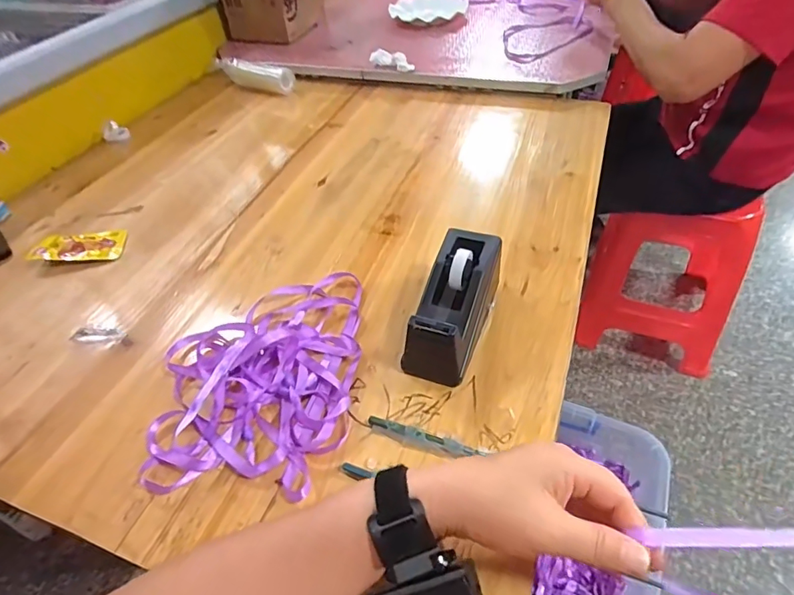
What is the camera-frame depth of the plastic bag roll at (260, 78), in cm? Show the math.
Edge pixels: (217, 66), (295, 80)
Actual size parallel to the image plane ~ 16.1 cm
Size in the image = sqrt((295 - 217)**2 + (80 - 66)**2) = 79 px
Focal length ~ 480 px
Distance = focal length * actual size / size in the image = 480 * 16.1 / 79 = 97.8 cm
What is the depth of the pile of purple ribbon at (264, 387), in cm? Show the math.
Edge pixels: (289, 285), (291, 502)
Actual size parallel to the image plane ~ 20.9 cm
Size in the image = sqrt((291 - 289)**2 + (502 - 285)**2) = 217 px
Distance = focal length * actual size / size in the image = 480 * 20.9 / 217 = 46.2 cm
